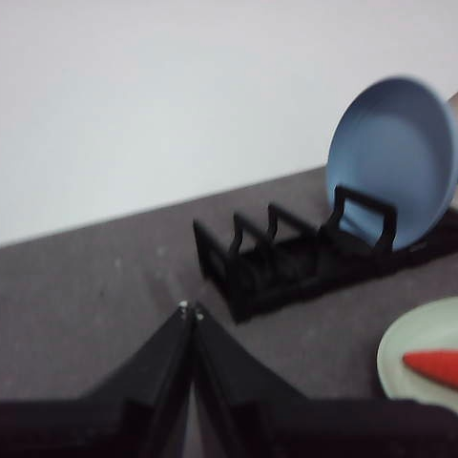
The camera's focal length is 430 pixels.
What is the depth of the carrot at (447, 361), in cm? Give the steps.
True span ≈ 2.6 cm
Opposite edges: (445, 384), (449, 349)
Span in the image = sqrt((449 - 445)^2 + (384 - 349)^2) = 35 px
Distance from the camera = focal length * true span / span in the image = 430 * 2.6 / 35 = 31.9 cm
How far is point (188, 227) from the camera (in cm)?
71.1
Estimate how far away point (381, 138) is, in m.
0.54
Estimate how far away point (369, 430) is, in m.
0.05
